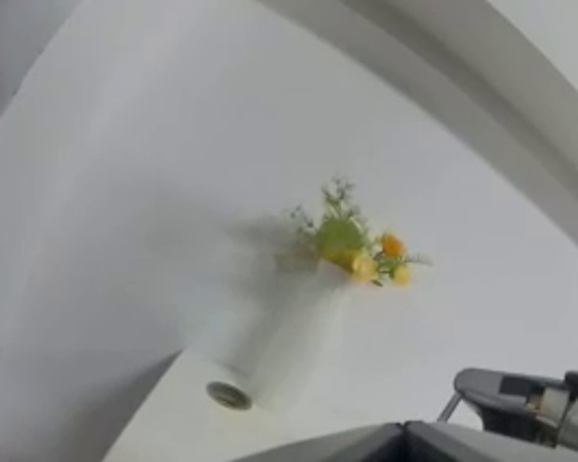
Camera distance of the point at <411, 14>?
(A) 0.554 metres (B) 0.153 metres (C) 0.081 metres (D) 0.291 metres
(A)
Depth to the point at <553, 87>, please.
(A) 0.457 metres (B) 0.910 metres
(A)
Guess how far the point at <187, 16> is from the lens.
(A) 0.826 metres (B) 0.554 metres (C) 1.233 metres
(B)
